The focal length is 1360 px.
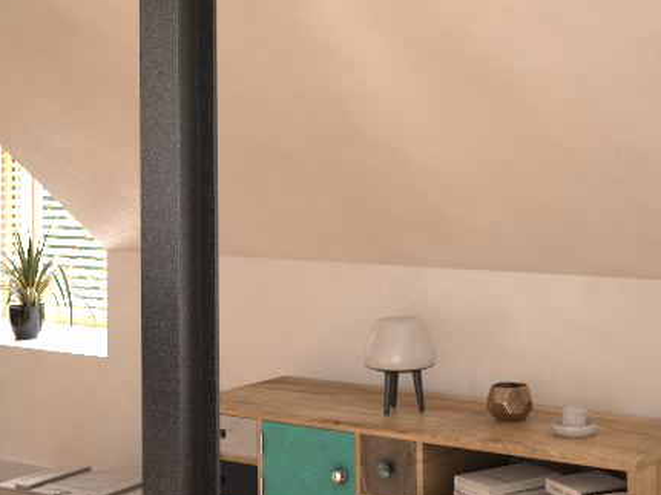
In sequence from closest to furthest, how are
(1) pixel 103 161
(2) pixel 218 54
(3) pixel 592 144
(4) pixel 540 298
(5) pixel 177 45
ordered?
1. (5) pixel 177 45
2. (3) pixel 592 144
3. (2) pixel 218 54
4. (4) pixel 540 298
5. (1) pixel 103 161

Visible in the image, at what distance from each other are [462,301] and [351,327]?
1.68ft

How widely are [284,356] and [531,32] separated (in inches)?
86.9

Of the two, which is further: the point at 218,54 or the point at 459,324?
the point at 459,324

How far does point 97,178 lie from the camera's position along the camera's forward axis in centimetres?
544

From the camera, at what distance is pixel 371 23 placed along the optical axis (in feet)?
12.6

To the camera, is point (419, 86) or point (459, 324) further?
point (459, 324)

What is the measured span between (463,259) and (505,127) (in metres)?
0.89

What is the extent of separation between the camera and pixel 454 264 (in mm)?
4874

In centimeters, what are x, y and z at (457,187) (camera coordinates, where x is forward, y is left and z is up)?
(442, -42, 19)

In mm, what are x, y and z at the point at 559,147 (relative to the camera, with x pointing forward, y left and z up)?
(3998, -679, 294)

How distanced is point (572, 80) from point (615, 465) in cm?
111

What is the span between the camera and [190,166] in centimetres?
345

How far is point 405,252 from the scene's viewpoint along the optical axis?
4945 millimetres

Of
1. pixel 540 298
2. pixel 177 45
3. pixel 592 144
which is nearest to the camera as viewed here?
pixel 177 45

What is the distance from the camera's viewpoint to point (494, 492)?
4.24 meters

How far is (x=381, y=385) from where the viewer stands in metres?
5.15

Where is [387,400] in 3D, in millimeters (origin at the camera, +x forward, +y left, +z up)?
(4597, -192, -504)

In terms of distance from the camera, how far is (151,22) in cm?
336

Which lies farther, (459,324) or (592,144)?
(459,324)

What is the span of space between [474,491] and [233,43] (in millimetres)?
1573

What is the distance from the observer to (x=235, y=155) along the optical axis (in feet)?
15.9

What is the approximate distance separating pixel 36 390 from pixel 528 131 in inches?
125
